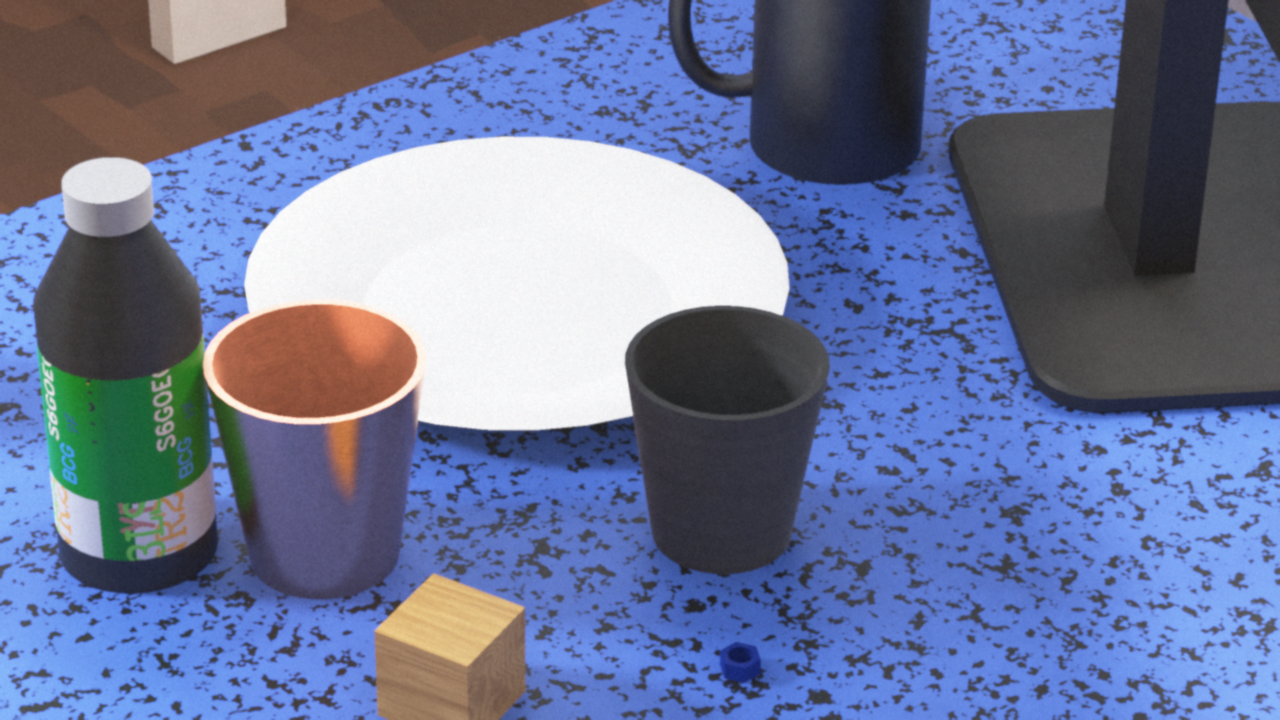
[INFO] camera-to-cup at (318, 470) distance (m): 1.15
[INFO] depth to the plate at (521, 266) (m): 1.37
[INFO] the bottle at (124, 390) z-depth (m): 1.15
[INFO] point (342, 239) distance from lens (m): 1.37
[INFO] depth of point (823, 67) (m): 1.41
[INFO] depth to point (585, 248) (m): 1.38
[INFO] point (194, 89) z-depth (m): 2.90
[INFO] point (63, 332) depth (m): 1.14
